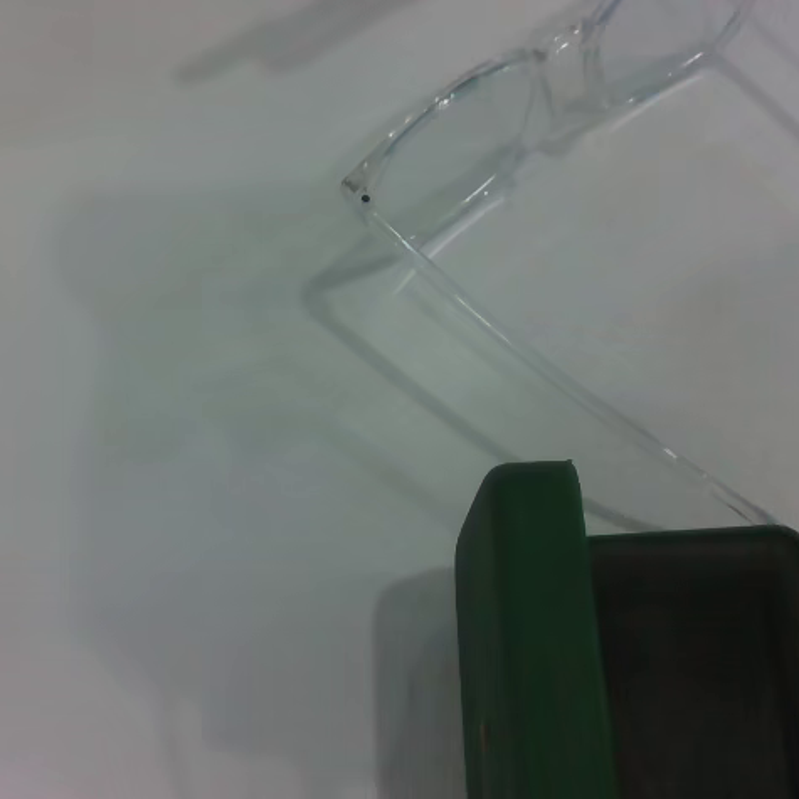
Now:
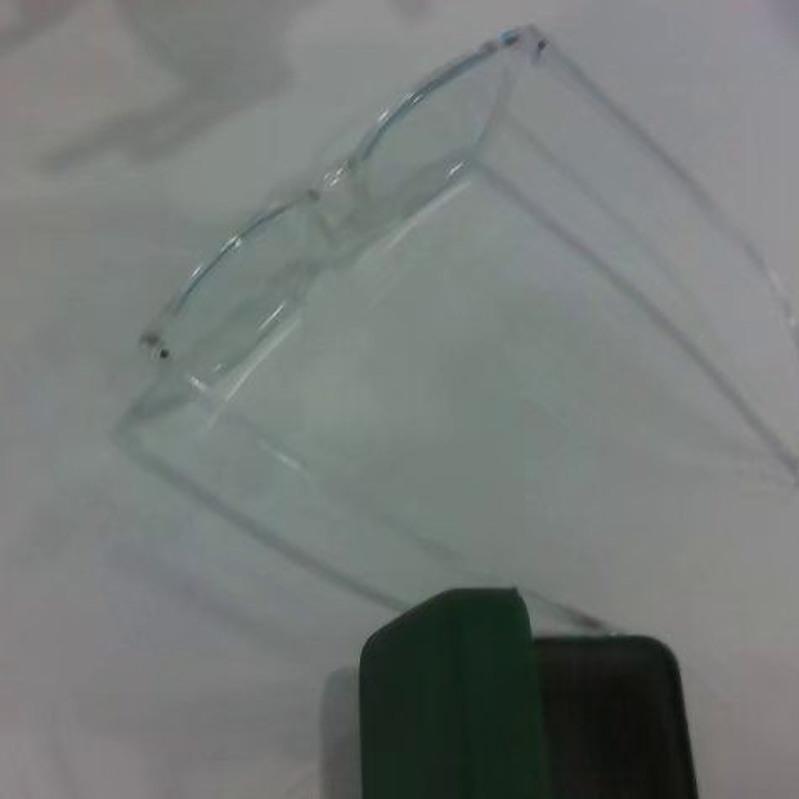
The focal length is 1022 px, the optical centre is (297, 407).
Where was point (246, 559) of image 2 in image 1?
[428, 431]
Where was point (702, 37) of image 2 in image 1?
out of view
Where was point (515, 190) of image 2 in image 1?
[757, 82]
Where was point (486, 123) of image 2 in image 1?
[731, 11]
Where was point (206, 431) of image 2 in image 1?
[398, 301]
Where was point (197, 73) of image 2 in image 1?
out of view
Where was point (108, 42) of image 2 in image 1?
out of view
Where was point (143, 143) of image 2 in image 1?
[360, 11]
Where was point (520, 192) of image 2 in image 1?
[762, 85]
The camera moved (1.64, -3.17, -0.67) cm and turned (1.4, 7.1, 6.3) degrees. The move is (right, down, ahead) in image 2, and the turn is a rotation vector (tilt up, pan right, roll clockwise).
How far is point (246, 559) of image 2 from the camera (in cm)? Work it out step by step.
In image 1: (428, 431)
Lens distortion: small
Corrected for the turn = (428, 431) rotated by (-1.4, -7.1, -6.3) degrees = (304, 448)
Parallax in y = 448 - 559 = -111 px
Pixels from centre = 448 - 407 = 41 px
Depth = (focal length × move down - pixels from centre × move ahead) / parallax = (1022 × (-3.17) - 41 × (-0.67)) / (-111) = (-3239.74 - (-27.47)) / (-111) = -3212.27 / (-111) = 28.9 cm
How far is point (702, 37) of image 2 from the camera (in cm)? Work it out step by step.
In image 1: out of view, so can't triangulate
Estimated depth ≈ 35.4 cm
